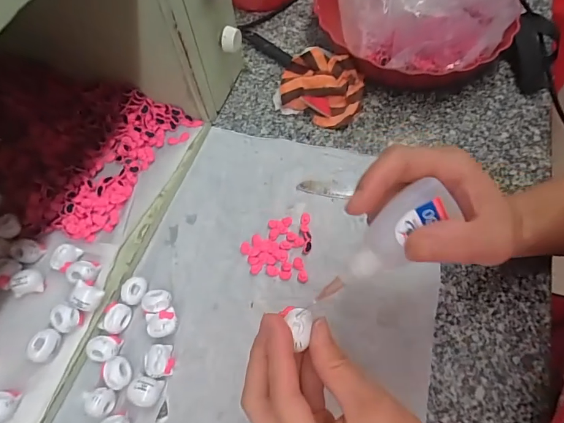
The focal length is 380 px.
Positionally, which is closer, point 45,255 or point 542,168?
point 45,255

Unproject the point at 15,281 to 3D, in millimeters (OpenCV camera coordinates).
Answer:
(-231, 60, 333)

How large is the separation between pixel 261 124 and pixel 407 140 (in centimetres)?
17.2

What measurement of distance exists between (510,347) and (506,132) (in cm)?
24.5

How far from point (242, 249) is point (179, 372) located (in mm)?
121

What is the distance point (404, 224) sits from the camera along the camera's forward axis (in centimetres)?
19.5

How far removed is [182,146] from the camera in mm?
421

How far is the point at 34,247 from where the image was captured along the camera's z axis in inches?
13.94

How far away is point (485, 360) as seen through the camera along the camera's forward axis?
1.043ft

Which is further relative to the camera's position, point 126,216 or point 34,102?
point 34,102

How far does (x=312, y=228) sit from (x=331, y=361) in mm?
189

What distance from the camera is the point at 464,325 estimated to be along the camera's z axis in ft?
1.09

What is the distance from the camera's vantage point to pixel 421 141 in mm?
429

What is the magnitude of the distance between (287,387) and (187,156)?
11.53 inches

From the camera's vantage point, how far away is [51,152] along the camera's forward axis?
40.5cm

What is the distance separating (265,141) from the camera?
438mm

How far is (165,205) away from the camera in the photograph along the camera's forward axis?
39.5cm

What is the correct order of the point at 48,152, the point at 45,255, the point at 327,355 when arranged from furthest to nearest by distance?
the point at 48,152 > the point at 45,255 > the point at 327,355

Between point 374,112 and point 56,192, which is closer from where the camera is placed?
point 56,192

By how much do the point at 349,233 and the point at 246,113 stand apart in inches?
7.77

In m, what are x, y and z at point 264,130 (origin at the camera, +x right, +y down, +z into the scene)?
(-0.020, -0.096, 0.447)

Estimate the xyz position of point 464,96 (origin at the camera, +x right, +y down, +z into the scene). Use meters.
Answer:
(0.225, -0.141, 0.457)

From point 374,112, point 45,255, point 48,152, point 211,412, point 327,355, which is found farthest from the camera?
point 374,112
